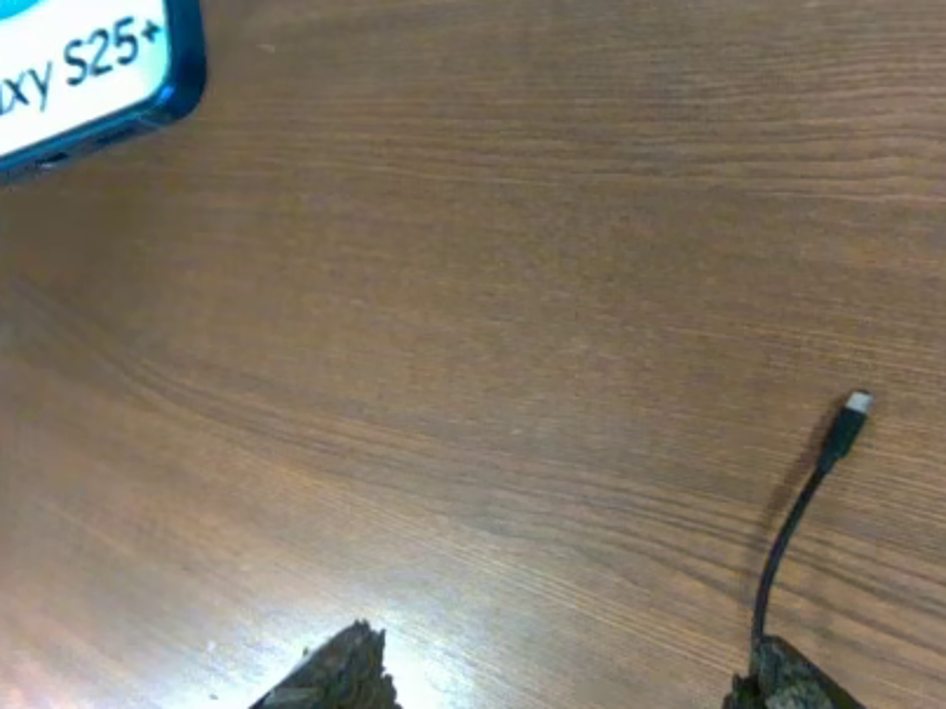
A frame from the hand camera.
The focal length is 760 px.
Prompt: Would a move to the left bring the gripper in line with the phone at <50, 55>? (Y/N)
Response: Y

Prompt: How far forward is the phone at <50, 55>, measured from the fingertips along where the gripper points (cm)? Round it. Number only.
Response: 9

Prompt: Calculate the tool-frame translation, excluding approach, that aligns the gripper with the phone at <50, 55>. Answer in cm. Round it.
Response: left 10 / up 7

